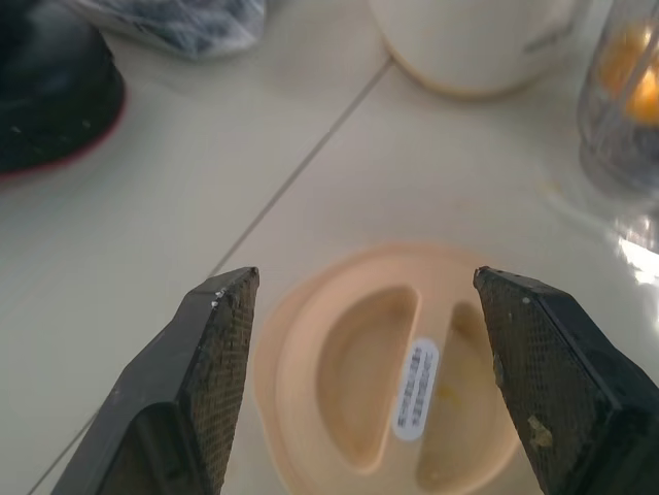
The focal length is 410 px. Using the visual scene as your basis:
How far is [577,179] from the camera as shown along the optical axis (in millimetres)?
235

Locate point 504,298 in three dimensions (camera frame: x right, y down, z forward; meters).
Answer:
(0.038, 0.011, 0.086)

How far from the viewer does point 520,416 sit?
0.079 metres

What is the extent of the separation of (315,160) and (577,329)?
0.213 meters

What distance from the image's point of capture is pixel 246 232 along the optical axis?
0.790 feet

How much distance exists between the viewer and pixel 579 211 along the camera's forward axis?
22.6 cm

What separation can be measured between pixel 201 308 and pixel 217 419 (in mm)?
19

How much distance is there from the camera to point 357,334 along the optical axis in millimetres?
182

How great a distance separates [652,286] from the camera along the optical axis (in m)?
0.203

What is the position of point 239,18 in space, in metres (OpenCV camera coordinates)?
(-0.060, -0.157, 0.274)

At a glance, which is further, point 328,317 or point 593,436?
point 328,317

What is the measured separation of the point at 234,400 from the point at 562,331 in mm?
61

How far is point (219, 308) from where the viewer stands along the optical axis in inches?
2.89

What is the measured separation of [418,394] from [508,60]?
195 millimetres

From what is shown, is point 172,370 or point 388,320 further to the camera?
point 388,320

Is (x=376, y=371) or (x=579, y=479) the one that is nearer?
(x=579, y=479)

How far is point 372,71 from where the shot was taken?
0.292 m
